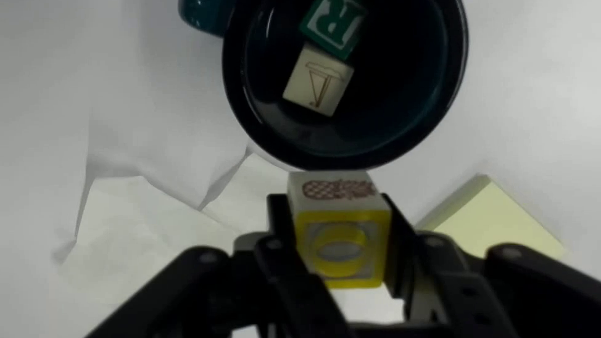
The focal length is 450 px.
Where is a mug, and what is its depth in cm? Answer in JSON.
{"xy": [403, 58], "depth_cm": 23.4}
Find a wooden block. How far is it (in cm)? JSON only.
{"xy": [335, 16], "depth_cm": 23.1}
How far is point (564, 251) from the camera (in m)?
0.313
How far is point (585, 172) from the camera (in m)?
0.298
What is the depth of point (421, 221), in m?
0.322
